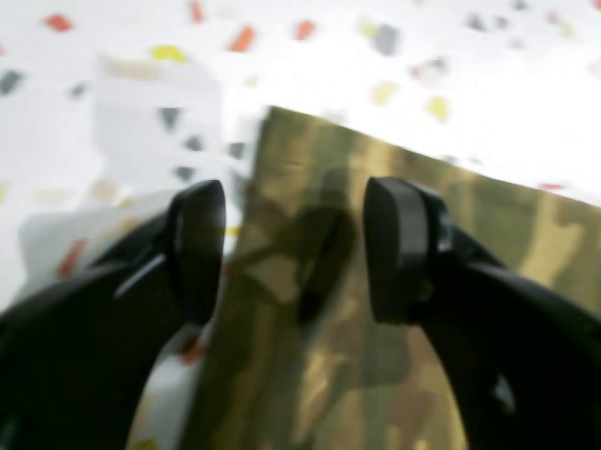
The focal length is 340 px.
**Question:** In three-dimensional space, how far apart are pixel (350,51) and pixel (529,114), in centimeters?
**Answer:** 8.3 cm

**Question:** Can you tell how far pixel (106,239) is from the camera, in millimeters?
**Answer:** 105 mm

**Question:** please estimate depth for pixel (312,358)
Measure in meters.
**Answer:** 0.112 m

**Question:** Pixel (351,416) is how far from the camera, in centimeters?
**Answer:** 11.4 cm

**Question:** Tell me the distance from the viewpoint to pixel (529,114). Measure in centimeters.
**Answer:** 14.3 cm

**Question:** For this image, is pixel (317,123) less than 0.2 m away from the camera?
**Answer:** Yes

